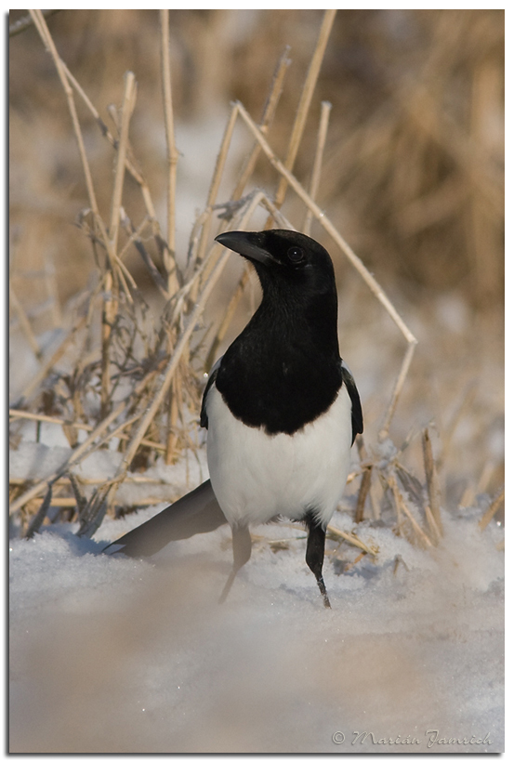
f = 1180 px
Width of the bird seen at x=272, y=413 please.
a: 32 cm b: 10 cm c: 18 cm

b

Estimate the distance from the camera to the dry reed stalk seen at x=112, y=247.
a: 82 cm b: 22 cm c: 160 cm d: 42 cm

a

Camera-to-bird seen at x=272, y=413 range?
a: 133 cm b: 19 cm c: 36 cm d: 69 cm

d

